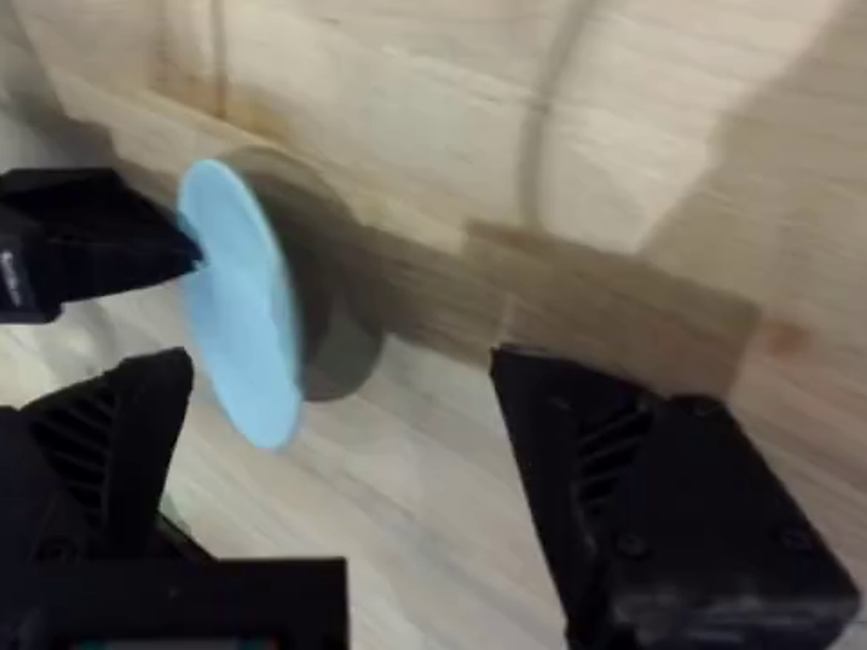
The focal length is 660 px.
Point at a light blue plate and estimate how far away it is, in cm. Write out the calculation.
Position in the image: (239, 291)
Edge pixels: (205, 162), (276, 446)
Size in the image = sqrt((276 - 205)**2 + (446 - 162)**2) = 293 px
Physical size ~ 11.5 cm
Depth = focal length * physical size / size in the image = 660 * 11.5 / 293 = 25.9 cm
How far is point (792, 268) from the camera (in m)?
0.16
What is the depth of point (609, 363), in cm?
20.1
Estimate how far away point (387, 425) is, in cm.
27.2
